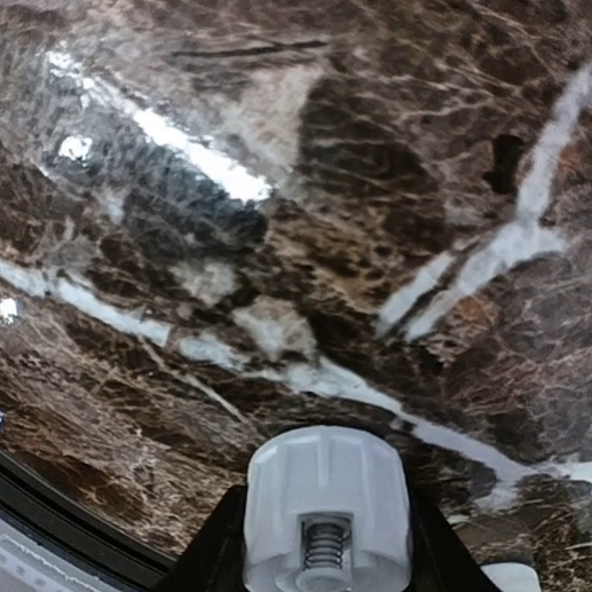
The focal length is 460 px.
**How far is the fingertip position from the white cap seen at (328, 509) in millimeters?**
27

